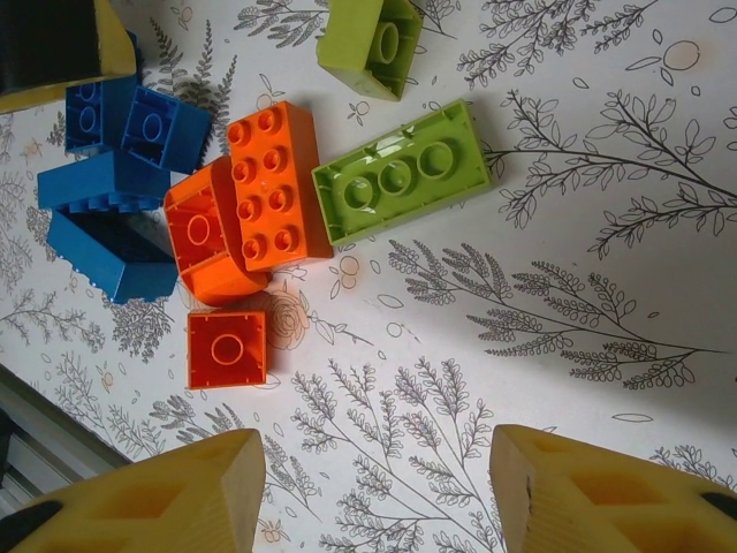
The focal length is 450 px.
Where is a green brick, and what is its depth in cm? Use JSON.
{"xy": [366, 45], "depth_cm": 14.6}
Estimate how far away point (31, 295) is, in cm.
29.4
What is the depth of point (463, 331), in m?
0.165
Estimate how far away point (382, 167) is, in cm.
16.6
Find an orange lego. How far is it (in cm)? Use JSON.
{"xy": [272, 143], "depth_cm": 17.9}
